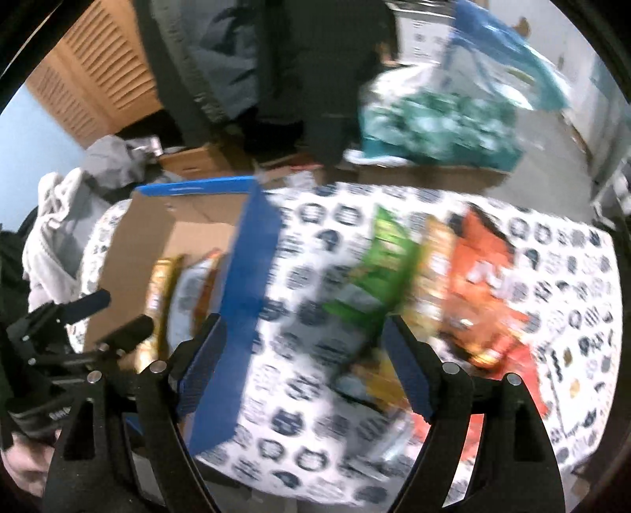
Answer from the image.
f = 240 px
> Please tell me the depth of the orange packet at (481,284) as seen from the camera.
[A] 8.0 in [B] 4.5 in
A
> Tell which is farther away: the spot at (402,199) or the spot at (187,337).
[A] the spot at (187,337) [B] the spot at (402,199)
B
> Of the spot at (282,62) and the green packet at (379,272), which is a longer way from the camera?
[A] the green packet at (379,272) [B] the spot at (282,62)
B
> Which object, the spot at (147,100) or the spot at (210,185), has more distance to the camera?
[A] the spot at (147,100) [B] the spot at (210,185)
A
